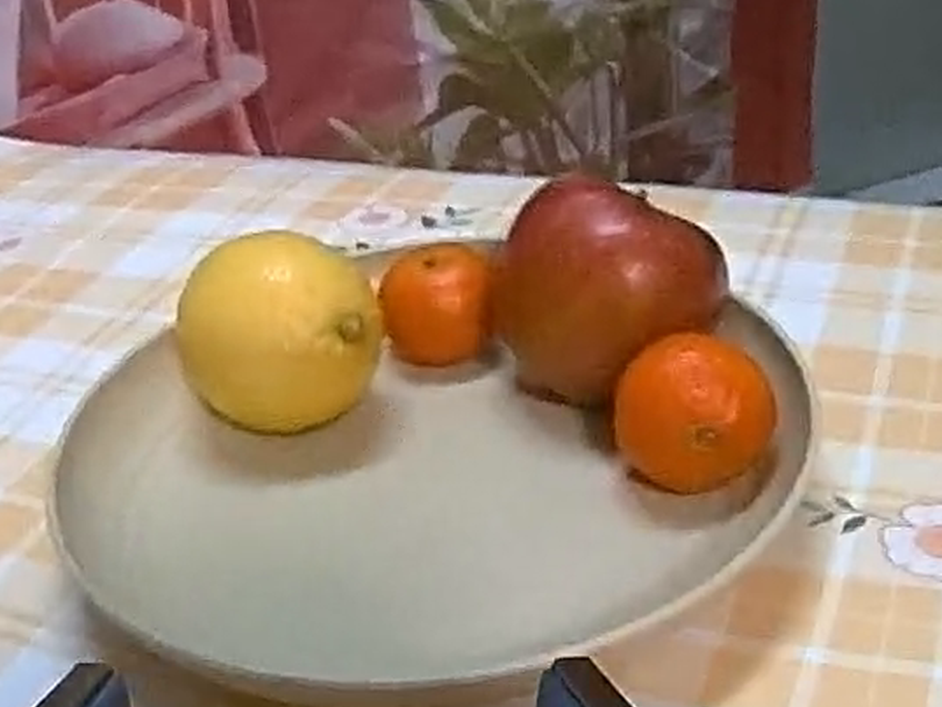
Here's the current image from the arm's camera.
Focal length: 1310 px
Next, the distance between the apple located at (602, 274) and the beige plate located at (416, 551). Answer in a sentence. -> As the crow flies, the apple located at (602, 274) to the beige plate located at (416, 551) is 8.5 cm.
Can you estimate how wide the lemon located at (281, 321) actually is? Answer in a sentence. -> From the image, the width of the lemon located at (281, 321) is estimated at 5.9 cm.
